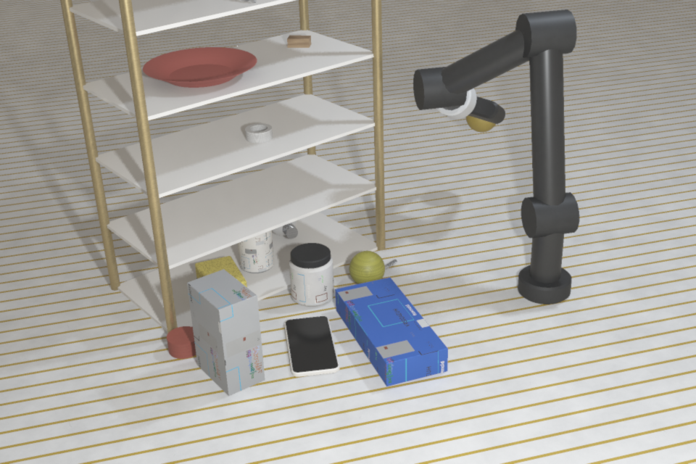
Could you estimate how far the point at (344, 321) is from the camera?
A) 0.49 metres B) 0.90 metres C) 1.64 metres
C
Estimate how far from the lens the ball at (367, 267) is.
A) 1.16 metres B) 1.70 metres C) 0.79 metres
B
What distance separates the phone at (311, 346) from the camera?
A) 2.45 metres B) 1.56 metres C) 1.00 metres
B
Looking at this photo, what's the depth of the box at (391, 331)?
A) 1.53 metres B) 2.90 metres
A
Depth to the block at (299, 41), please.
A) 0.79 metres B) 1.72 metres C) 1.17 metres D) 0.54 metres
B
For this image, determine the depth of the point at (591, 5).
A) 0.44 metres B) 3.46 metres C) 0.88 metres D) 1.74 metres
B
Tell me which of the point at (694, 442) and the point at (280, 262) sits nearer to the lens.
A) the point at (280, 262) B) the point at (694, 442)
B
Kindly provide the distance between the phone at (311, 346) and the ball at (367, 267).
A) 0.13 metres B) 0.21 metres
B
